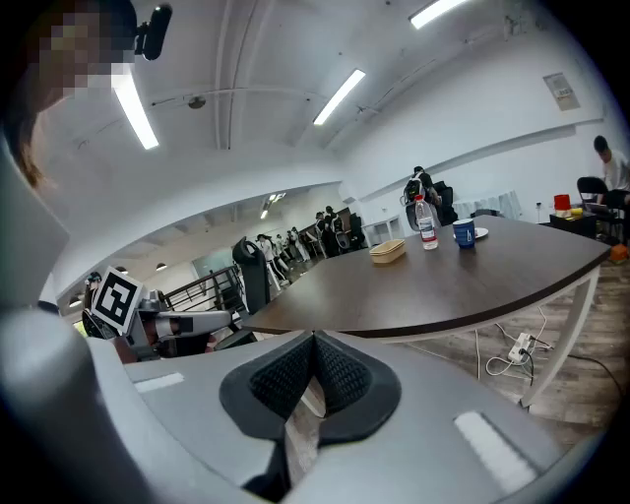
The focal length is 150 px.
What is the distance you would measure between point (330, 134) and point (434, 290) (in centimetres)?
446.6

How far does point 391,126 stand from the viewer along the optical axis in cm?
246.4

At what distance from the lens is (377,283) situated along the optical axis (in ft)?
1.558

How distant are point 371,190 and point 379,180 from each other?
0.355m

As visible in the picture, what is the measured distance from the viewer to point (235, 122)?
2.039 m

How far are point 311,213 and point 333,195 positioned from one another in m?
1.288

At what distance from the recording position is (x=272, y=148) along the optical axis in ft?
10.062

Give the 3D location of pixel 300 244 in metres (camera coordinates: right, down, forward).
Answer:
(-0.539, -0.316, 5.588)

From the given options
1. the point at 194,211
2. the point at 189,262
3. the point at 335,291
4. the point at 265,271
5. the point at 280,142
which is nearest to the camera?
the point at 335,291

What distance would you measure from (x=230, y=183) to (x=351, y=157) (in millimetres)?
3165

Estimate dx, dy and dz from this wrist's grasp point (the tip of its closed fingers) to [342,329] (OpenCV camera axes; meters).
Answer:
(0.070, 0.124, 0.214)

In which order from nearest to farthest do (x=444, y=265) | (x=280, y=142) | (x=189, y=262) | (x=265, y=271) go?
(x=444, y=265), (x=265, y=271), (x=280, y=142), (x=189, y=262)

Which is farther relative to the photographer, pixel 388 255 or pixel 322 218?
pixel 322 218

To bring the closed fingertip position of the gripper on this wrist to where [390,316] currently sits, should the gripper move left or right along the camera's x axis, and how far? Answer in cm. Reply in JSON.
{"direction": "right", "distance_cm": 17.5}

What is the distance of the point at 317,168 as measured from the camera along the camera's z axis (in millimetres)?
3692

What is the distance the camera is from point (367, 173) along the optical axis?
3.491 m

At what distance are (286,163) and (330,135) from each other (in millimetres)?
1508

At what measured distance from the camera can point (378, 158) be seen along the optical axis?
3084 millimetres

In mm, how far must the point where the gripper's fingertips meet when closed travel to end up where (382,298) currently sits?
338

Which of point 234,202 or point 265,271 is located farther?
point 234,202

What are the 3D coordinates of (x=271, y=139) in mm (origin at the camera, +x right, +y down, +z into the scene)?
(-1062, -2763, 3023)

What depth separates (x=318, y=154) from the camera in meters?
3.750

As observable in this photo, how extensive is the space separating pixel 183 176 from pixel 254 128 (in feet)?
5.703

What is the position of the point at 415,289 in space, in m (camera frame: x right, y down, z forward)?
(0.268, 0.098, 0.345)

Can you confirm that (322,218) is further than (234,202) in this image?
Yes

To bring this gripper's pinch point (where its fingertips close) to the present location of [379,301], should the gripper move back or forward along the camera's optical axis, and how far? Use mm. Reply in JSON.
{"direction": "forward", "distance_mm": 265}

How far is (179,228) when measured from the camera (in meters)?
4.077
